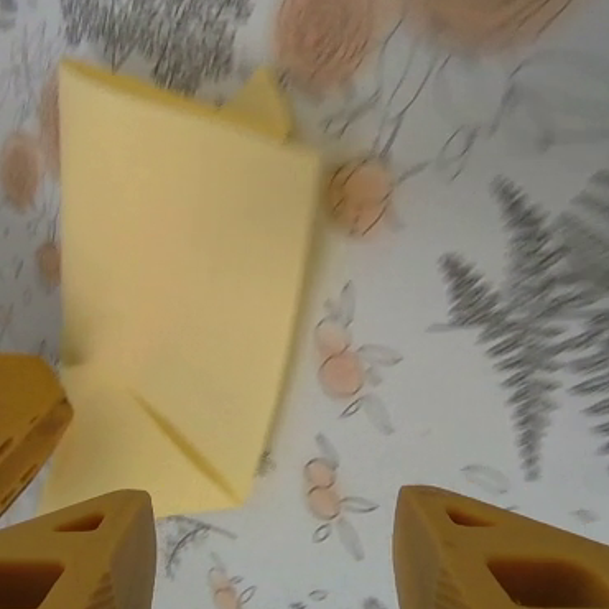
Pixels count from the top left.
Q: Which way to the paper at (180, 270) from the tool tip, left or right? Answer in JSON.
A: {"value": "left"}
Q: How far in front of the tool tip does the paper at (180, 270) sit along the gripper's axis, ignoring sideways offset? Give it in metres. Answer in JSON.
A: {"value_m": 0.095}
